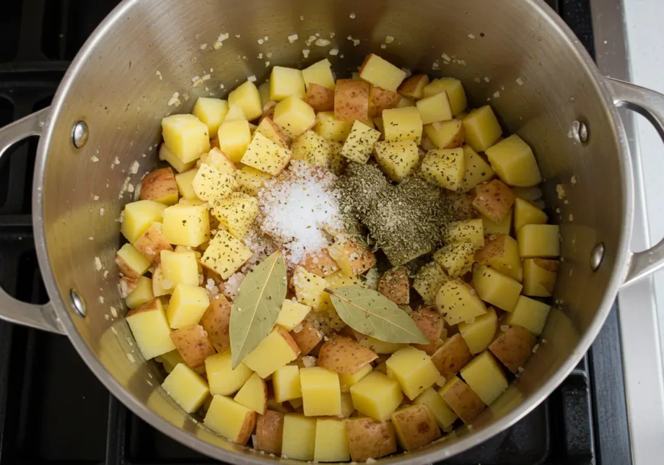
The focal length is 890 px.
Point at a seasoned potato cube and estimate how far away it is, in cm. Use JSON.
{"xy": [272, 353], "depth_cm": 48.2}
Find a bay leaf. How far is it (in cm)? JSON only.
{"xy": [257, 306], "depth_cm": 48.1}
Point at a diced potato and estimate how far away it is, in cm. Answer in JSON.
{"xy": [150, 329], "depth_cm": 49.0}
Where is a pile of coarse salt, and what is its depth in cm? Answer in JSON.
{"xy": [299, 209], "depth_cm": 50.7}
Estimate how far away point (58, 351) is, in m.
0.521
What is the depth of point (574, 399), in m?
0.496
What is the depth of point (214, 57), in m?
0.527
